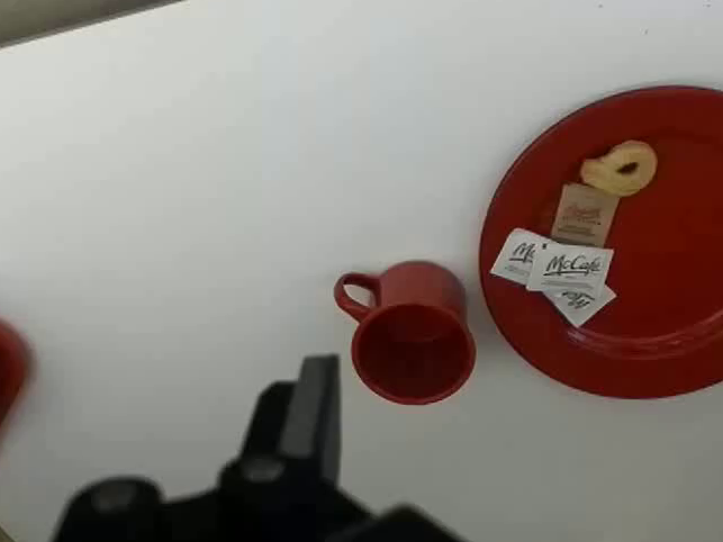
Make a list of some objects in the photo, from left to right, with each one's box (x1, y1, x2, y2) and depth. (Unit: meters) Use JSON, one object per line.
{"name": "red mug", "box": [334, 261, 476, 405], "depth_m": 0.686}
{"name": "white sugar packet", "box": [490, 228, 552, 286], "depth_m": 0.637}
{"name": "white sugar packet", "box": [526, 243, 614, 297], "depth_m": 0.637}
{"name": "white sugar packet", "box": [544, 284, 616, 327], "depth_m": 0.655}
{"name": "brown sugar packet", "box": [551, 183, 620, 247], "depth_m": 0.623}

